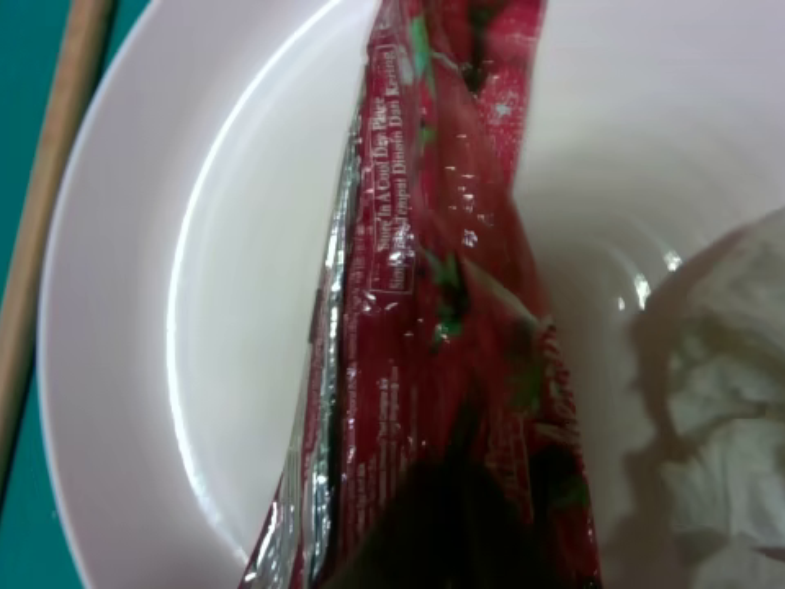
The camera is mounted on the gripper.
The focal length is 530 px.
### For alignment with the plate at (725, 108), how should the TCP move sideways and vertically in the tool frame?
Right 4.9 centimeters, up 6.2 centimeters

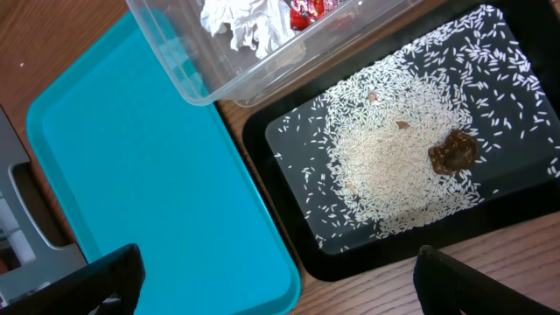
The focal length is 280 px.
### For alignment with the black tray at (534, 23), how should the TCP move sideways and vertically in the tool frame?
Right 21.5 centimeters, up 7.5 centimeters

